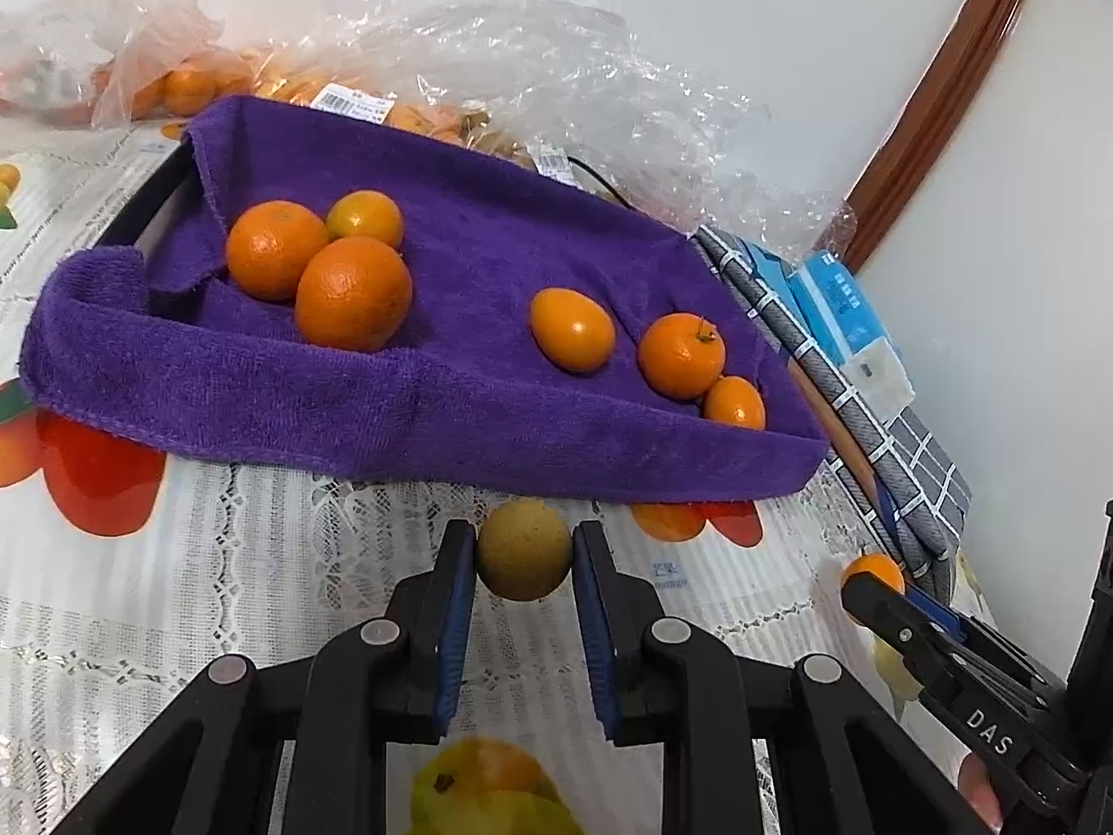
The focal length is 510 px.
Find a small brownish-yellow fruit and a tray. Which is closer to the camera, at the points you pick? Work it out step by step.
Small brownish-yellow fruit: at (523, 550), depth ≈ 10.6 cm
Tray: at (145, 207), depth ≈ 14.0 cm
Compare the depths: 10.6 < 14.0
Answer: small brownish-yellow fruit
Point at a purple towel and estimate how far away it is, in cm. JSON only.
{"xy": [400, 404], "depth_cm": 13.0}
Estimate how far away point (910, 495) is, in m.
0.25
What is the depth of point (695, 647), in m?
0.07
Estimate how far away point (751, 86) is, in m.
0.43
